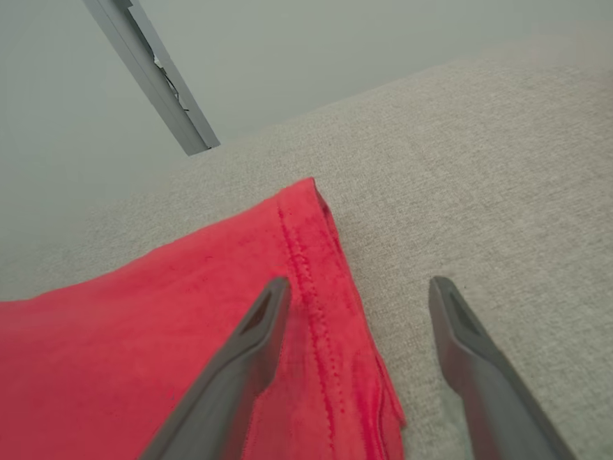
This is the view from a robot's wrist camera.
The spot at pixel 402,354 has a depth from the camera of 10.5 cm.
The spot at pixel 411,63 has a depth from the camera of 58.3 cm.
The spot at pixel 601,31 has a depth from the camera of 24.9 cm.
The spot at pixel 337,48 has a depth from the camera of 56.4 cm.
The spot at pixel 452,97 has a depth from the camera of 23.3 cm.
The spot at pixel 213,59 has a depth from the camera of 56.7 cm.
